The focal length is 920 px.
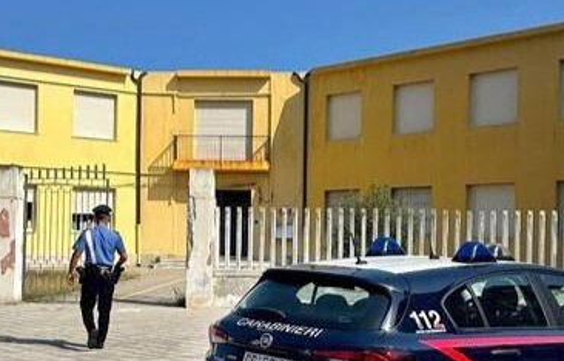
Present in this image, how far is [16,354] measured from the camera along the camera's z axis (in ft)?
33.7

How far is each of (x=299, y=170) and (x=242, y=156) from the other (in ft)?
6.28

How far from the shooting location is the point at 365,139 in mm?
27786

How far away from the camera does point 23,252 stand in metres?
16.3

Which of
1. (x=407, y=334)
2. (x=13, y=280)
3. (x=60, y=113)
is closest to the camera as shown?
(x=407, y=334)

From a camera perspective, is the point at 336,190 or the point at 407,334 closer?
the point at 407,334

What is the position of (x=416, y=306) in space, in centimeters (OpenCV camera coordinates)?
(82, 76, 560)

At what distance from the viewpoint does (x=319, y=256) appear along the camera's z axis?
16.7 m

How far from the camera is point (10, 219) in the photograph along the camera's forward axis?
1596cm

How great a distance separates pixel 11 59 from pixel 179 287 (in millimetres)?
13311

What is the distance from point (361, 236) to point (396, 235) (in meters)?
0.63

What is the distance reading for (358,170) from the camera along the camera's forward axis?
28.0 m

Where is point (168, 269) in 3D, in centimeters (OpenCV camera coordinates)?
(-304, 238, 2449)

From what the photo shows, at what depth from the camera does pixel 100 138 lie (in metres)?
29.4

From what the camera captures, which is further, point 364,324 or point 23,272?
point 23,272

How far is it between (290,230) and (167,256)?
13314 mm

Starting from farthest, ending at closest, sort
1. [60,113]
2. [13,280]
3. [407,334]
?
[60,113], [13,280], [407,334]

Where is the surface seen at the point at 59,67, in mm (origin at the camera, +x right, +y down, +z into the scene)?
(-6935, -3527, 28421)

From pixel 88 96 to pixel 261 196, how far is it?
6.42 metres

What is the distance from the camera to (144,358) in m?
10.2

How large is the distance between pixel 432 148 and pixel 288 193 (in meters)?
5.50

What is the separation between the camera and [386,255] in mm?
7112

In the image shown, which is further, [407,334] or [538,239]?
[538,239]
